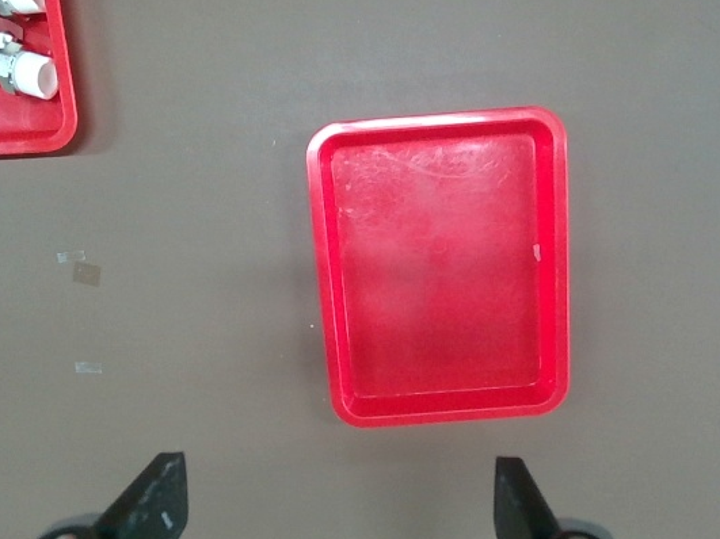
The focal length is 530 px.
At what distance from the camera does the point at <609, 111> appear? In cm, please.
It's about 54.1 centimeters away.

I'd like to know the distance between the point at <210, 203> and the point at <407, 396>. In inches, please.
Close to 12.2 inches.

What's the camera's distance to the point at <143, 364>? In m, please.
Roughly 0.616 meters from the viewpoint.

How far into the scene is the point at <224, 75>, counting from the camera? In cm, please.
Maybe 55.2 centimeters.

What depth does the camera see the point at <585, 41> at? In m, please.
0.530 meters or so.

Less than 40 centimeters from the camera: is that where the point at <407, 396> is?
No

